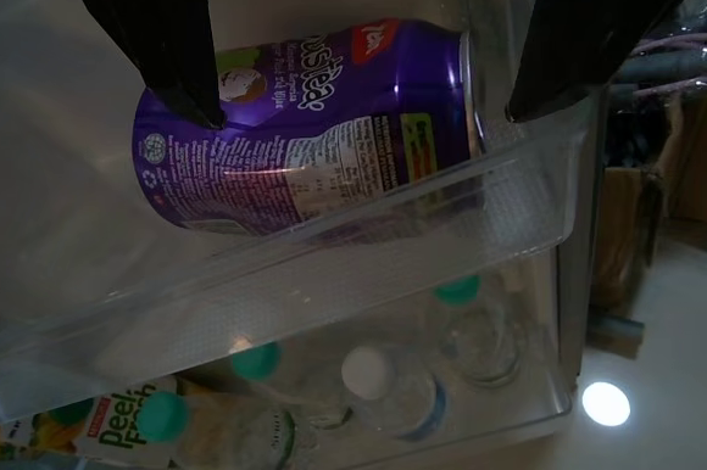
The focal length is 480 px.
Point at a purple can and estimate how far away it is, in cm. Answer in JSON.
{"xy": [351, 113], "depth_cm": 12.0}
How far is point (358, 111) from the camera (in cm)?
11.9
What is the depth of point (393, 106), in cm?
11.5
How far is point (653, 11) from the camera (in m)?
0.068
